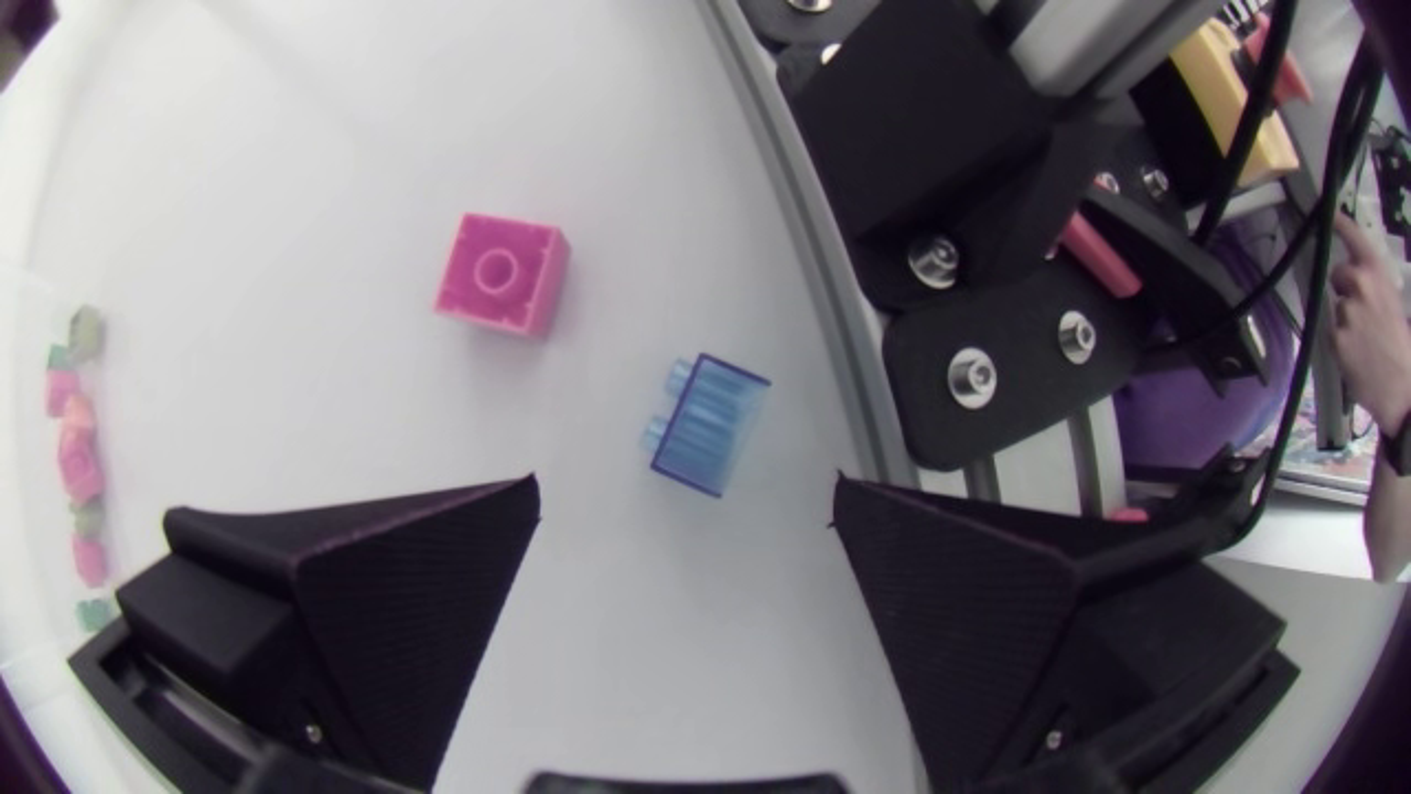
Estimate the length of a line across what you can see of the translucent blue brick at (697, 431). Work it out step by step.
Actual span: about 3.1 cm
Endpoints: (676, 479), (727, 364)
Span in pixels = sqrt((727 - 676)^2 + (479 - 364)^2) = 126 px
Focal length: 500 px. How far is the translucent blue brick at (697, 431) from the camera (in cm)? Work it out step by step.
Depth = focal length * actual span / span in pixels = 500 * 3.1 / 126 = 12.3 cm
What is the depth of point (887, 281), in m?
0.110
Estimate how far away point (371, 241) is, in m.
0.158
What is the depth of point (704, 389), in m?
0.121
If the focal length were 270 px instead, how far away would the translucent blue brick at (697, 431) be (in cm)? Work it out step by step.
Depth = focal length * actual span / span in pixels = 270 * 3.1 / 126 = 6.6 cm
